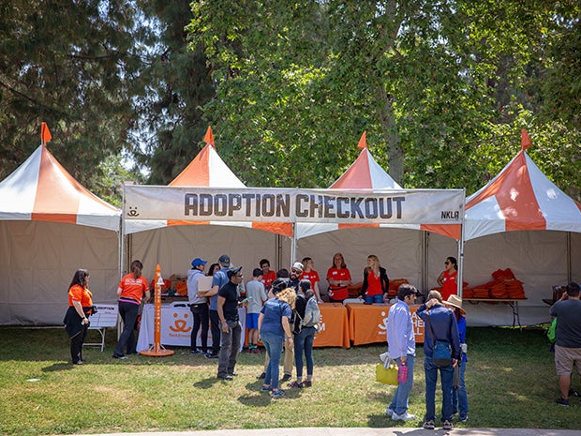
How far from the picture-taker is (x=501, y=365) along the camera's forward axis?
35.6 ft

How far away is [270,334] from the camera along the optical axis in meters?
8.28

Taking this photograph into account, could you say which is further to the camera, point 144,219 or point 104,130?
point 104,130

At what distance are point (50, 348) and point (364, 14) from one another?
11488mm

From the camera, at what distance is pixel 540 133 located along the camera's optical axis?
19090 millimetres

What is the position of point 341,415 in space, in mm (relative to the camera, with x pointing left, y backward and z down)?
(-589, -7739, 2279)

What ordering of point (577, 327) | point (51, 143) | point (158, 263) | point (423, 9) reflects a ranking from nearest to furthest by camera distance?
point (577, 327)
point (158, 263)
point (423, 9)
point (51, 143)

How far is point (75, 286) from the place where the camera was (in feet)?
32.7

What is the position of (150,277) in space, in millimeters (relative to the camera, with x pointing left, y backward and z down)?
(3058, -14679, 1289)

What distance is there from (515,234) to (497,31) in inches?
262

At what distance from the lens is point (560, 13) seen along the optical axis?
1439 cm

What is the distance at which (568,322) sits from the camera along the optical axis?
8210 mm

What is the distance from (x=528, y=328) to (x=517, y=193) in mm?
3743

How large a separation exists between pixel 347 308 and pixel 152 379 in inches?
166

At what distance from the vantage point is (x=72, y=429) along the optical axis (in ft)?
23.1

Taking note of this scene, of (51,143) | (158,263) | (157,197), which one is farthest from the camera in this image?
(51,143)

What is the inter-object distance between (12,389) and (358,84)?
12.2m

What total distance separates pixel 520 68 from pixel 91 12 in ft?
42.1

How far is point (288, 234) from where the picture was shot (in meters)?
11.7

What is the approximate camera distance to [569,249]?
15180 mm

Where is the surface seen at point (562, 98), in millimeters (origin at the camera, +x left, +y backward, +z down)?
(-5225, -12865, -2284)

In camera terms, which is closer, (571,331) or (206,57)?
(571,331)
